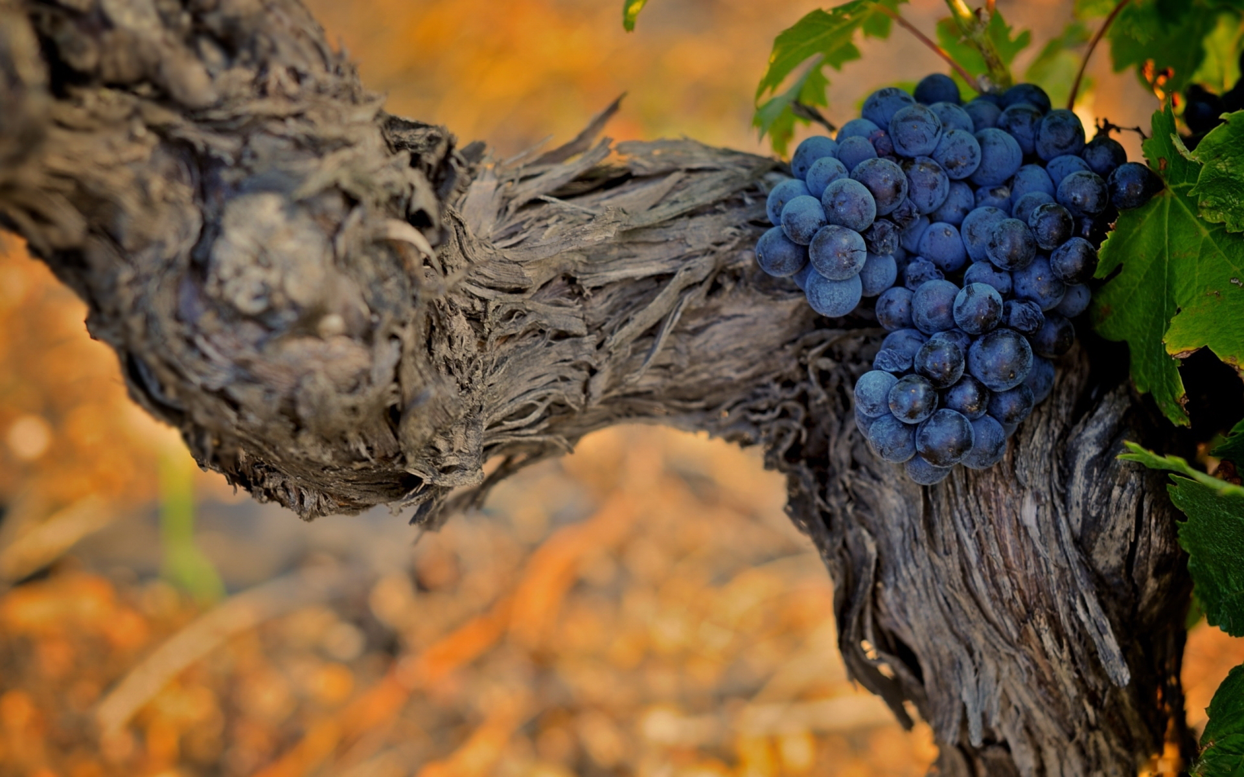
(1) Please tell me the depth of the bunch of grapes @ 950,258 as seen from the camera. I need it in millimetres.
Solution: About 324 millimetres from the camera.
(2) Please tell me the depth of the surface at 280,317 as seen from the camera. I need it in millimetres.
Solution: About 253 millimetres from the camera.
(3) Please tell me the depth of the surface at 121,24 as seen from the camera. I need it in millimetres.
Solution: About 244 millimetres from the camera.
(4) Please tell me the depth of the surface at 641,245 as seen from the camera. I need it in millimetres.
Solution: About 351 millimetres from the camera.
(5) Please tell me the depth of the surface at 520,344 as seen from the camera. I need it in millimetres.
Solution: About 336 millimetres from the camera.
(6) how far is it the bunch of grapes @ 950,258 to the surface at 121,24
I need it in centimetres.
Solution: About 22.9 centimetres, straight-line.
